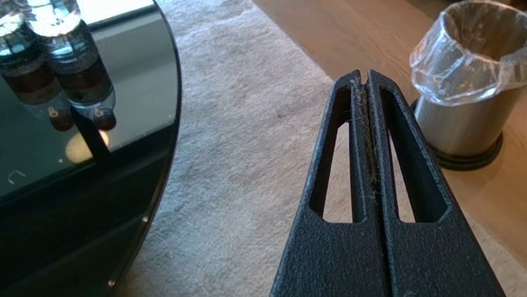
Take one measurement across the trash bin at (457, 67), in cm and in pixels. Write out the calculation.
Real span ≈ 21.9 cm
Endpoints: (419, 44), (516, 102)
Span in pixels = √((516 - 419)² + (102 - 44)²) = 113 px
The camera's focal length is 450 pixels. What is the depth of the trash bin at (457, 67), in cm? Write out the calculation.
Distance = focal length × real span / span in pixels = 450 × 21.9 / 113 = 87.2 cm
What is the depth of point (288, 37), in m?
1.294
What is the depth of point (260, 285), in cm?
80.4
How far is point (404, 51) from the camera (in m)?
1.278
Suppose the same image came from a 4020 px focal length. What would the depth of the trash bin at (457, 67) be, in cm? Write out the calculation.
Distance = focal length × real span / span in pixels = 4020 × 21.9 / 113 = 779.1 cm
